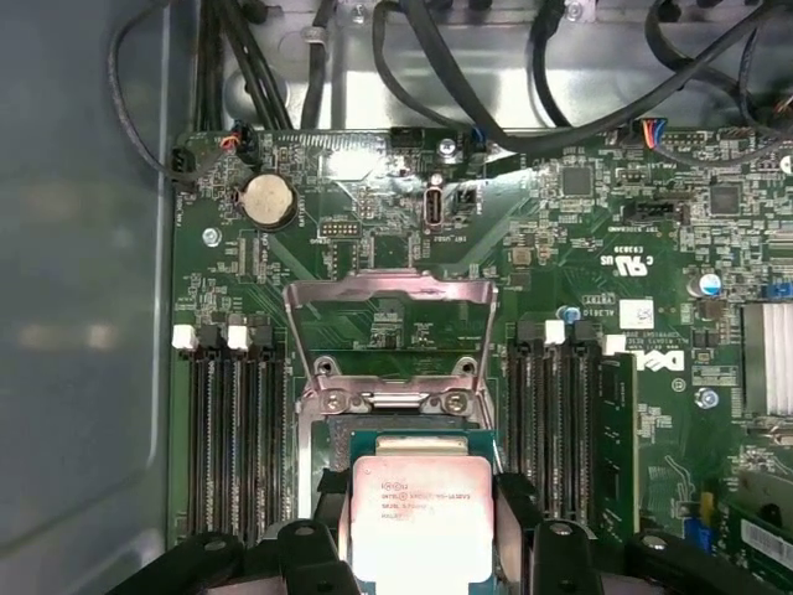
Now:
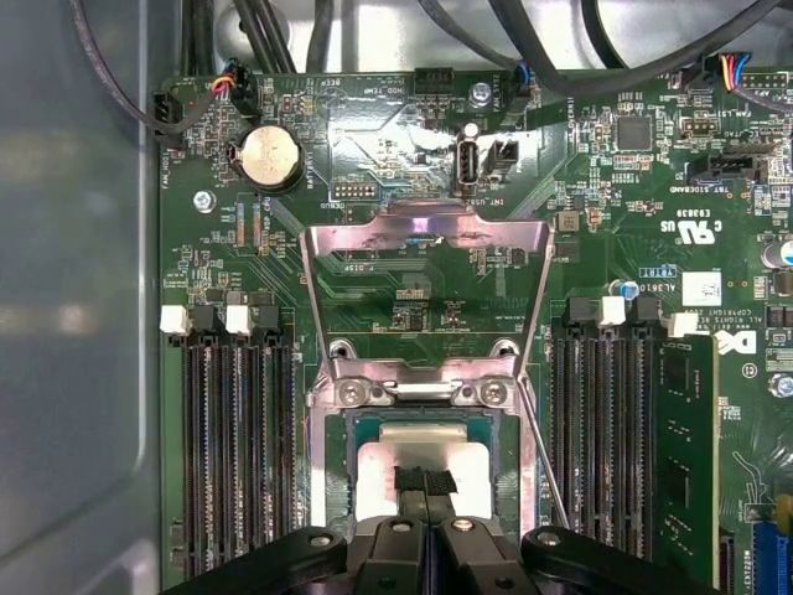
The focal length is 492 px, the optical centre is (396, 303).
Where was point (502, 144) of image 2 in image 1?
[462, 192]
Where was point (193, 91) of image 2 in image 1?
[205, 143]
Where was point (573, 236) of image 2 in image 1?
[525, 268]
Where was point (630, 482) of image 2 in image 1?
[574, 482]
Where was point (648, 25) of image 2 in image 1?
[591, 89]
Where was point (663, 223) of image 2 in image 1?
[603, 258]
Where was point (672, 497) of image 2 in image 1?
[608, 494]
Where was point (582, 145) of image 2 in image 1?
[533, 191]
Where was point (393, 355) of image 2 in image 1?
[370, 369]
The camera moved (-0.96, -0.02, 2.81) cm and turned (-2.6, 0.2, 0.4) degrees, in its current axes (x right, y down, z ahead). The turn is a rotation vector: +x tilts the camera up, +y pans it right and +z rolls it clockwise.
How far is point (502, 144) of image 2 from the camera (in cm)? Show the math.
Match in image 1: (462, 192)
Lens distortion: small
Without the rotation = (462, 192) rotated by (2.6, -0.2, -0.4) degrees = (460, 168)
Shift in x = 460 - 502 = -42 px
Pixels from centre = 460 - 396 = 64 px
Depth = (focal length * move right - pixels from centre * move ahead) / shift = (492 * (-0.96) - 64 * 2.81) / (-42) = (-472.32 - 179.84) / (-42) = -652.16 / (-42) = 15.5 cm
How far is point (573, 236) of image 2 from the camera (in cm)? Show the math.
Match in image 1: (525, 268)
Lens distortion: small
Without the rotation = (525, 268) rotated by (2.6, -0.2, -0.4) degrees = (523, 245)
Shift in x = 523 - 573 = -50 px
Pixels from centre = 523 - 396 = 127 px
Depth = (focal length * move right - pixels from centre * move ahead) / shift = (492 * (-0.96) - 127 * 2.81) / (-50) = (-472.32 - 356.87) / (-50) = -829.19 / (-50) = 16.6 cm
